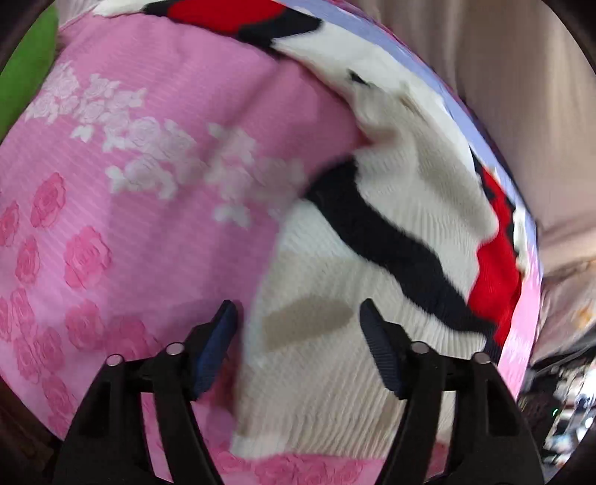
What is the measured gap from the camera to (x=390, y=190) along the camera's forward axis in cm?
16.0

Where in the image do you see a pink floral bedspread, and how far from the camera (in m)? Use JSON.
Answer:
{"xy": [123, 194], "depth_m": 0.115}

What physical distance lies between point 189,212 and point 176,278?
4.1 centimetres

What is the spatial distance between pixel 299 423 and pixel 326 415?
0.02m

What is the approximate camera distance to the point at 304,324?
0.403ft

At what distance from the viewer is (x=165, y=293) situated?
0.374 ft

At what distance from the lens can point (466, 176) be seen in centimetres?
17.7

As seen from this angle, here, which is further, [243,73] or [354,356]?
[243,73]

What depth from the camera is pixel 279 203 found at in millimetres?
150

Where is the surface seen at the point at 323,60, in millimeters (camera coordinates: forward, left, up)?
(194, -28, 205)

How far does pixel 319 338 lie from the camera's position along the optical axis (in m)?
0.12

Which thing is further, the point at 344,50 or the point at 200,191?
the point at 344,50

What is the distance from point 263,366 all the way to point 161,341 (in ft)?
0.20

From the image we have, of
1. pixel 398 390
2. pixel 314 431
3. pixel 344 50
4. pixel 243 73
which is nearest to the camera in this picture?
pixel 398 390

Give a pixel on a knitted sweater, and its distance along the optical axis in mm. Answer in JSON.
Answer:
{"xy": [390, 231], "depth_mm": 146}

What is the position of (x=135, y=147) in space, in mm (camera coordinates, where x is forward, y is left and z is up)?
(123, 117, 69)

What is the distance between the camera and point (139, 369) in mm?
61

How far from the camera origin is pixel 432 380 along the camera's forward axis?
0.174 feet
